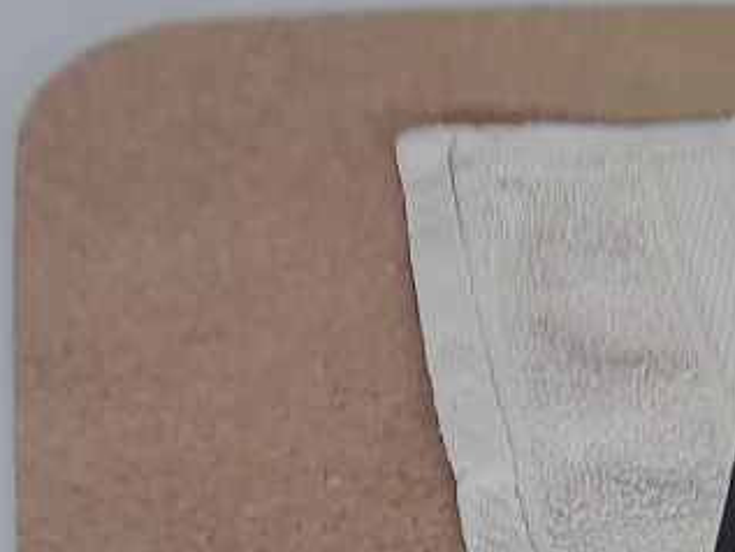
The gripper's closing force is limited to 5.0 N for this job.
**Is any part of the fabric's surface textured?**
Yes, part of the fabric has a visibly textured surface.

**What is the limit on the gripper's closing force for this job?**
The gripper's closing force is limited to 5.0 N.

**Depth of the towel at 655,379 from the viewer? (Unit: mm) Leave out the unit.**
277

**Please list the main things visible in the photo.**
A towel, a brown board, and a grey background surface.

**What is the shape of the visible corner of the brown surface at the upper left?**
The corner is rounded.

